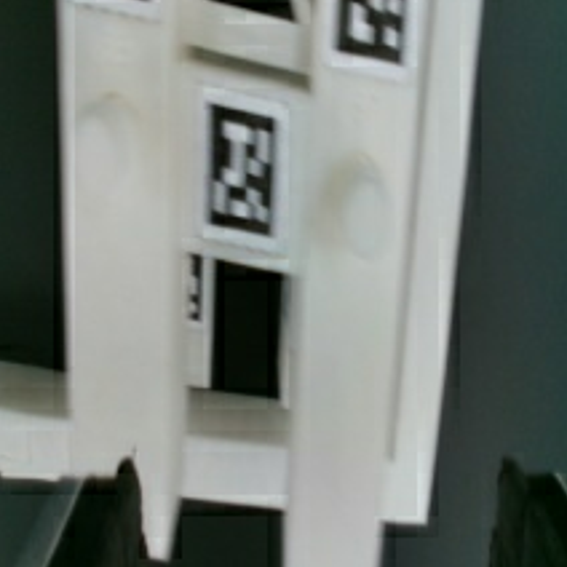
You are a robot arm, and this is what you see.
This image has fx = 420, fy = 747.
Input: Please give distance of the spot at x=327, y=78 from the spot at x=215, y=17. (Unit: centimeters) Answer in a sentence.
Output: It's about 3.5 cm.
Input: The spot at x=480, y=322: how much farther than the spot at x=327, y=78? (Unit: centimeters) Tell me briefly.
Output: Roughly 11.7 cm.
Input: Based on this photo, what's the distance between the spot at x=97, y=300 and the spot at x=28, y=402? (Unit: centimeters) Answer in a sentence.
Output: It comes to 12.5 cm.
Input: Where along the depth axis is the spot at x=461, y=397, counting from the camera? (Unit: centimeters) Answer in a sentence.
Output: I'd say 24.4 cm.
